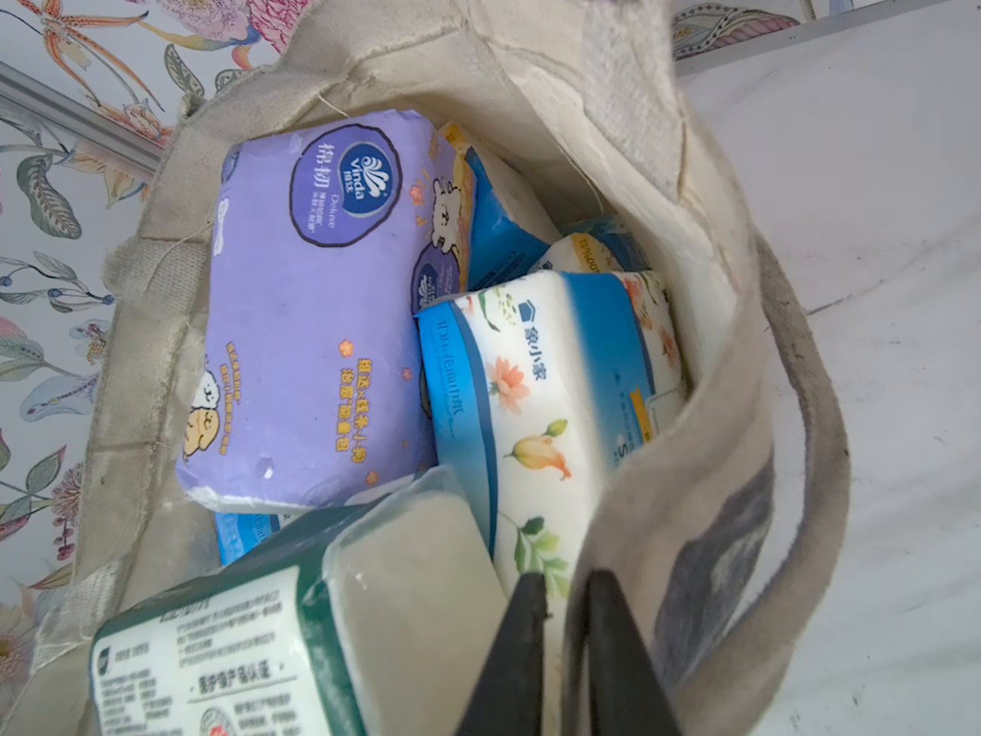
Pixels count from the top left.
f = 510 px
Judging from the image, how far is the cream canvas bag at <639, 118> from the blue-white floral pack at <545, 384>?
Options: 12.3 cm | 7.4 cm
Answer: 7.4 cm
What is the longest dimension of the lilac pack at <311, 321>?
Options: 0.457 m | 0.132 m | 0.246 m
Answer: 0.132 m
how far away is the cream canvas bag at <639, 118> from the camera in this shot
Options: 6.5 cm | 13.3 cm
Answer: 13.3 cm
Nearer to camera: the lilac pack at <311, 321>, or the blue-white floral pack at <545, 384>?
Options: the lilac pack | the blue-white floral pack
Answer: the blue-white floral pack
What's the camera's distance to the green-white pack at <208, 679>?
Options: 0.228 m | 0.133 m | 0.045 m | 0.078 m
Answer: 0.133 m
